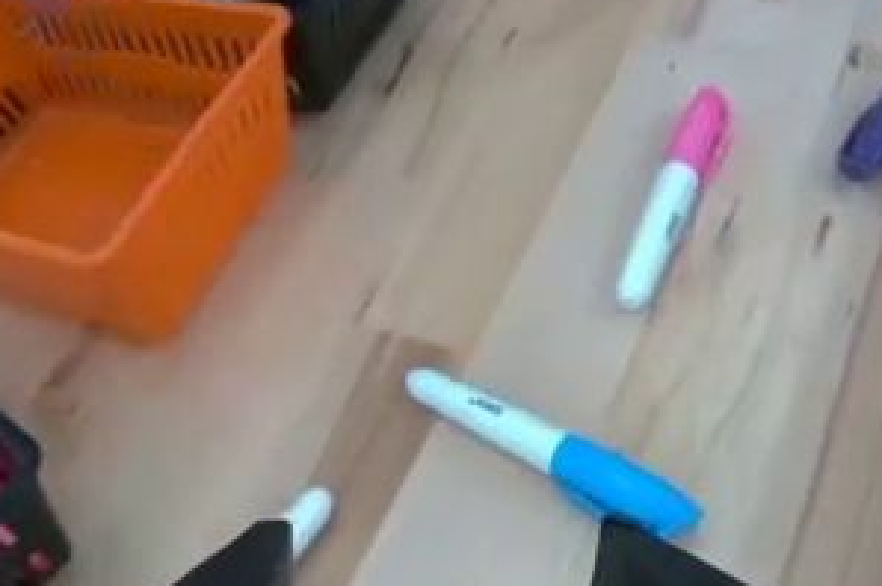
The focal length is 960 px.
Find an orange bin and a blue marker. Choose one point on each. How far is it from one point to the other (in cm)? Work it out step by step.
Orange bin: pixel (54, 146), depth ≈ 38.3 cm
Blue marker: pixel (596, 472), depth ≈ 24.1 cm
Offset in the image plane ≈ 21.8 cm
Depth offset = 38.3 − 24.1 = 14.2 cm
Distance = √(offset in the image plane² + depth offset²) = √(21.8² + 14.2²) = 26.0 cm
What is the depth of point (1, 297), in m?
0.347
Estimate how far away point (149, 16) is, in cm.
32.8
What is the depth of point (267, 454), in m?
0.283
